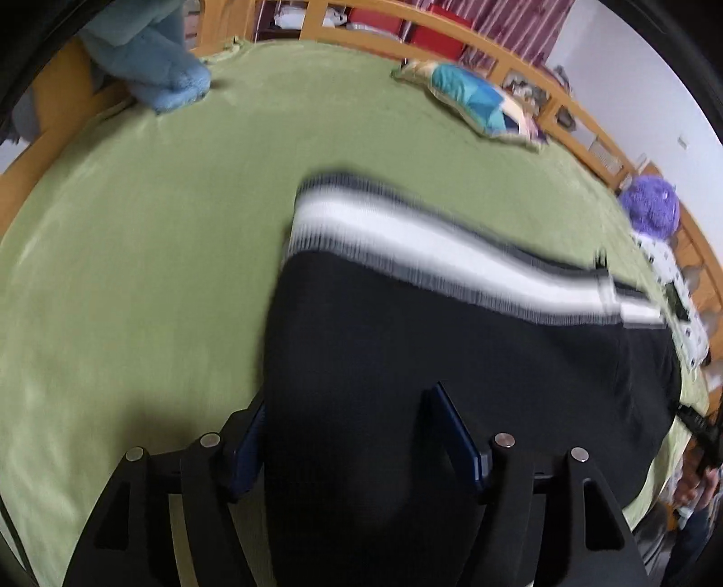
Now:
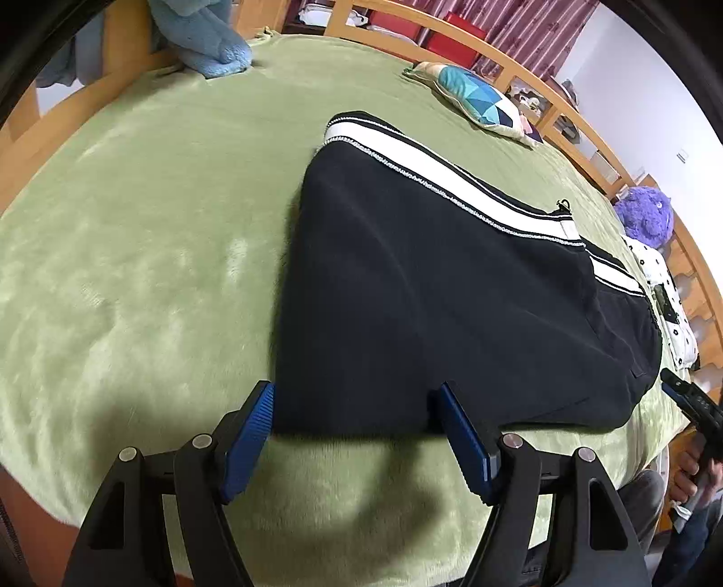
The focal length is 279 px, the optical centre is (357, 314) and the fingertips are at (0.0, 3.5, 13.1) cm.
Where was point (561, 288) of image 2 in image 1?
[592, 374]
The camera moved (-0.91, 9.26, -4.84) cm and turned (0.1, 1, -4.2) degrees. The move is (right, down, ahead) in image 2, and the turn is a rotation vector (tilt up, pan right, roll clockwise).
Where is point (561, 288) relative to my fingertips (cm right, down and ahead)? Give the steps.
In image 1: (592, 374)
Lens distortion: too large to triangulate
Estimated depth: about 20.8 cm
Right of the camera: about 19.0 cm
Down from the camera: about -2.5 cm
Offset = (right, down, depth) - fingertips = (19.0, -2.5, 20.8) - (0.0, 3.5, 13.1) = (19.0, -6.0, 7.7) cm
Between the fingers? no
